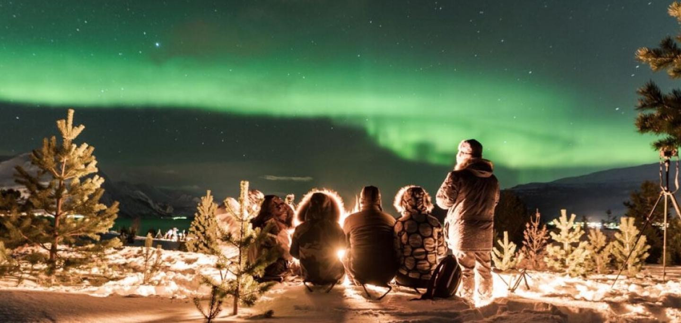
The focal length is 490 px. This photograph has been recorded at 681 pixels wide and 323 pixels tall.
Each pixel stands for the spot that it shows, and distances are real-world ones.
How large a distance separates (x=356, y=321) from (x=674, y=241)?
1437 centimetres

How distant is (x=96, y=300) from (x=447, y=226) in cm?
498

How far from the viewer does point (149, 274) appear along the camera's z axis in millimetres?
8648

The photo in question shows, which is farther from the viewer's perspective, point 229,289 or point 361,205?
point 361,205

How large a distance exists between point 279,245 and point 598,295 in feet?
16.6

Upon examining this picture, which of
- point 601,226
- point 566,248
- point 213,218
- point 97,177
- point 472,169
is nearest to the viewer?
point 472,169

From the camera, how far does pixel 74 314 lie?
5000 mm

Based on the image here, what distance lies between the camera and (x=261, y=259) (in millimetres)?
5711

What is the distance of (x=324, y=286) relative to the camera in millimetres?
7250

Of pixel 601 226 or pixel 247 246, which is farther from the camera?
pixel 601 226

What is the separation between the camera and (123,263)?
430 inches

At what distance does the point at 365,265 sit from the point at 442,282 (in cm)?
123

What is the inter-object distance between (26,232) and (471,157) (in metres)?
7.08

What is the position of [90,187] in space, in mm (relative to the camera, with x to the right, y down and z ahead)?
(-4227, 444, 8273)

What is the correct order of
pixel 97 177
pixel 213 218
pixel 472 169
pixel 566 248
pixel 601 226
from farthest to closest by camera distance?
1. pixel 601 226
2. pixel 213 218
3. pixel 566 248
4. pixel 97 177
5. pixel 472 169

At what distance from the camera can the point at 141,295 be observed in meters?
7.11

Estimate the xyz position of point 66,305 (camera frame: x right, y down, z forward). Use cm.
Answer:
(-299, 158, 534)

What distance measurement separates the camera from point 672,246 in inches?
602

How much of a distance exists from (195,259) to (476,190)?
24.6ft

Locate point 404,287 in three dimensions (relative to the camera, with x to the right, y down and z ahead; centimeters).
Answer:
(102, 201, 778)

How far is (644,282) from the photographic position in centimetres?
955

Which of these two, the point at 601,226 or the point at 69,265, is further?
the point at 601,226

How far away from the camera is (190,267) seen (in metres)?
10.6
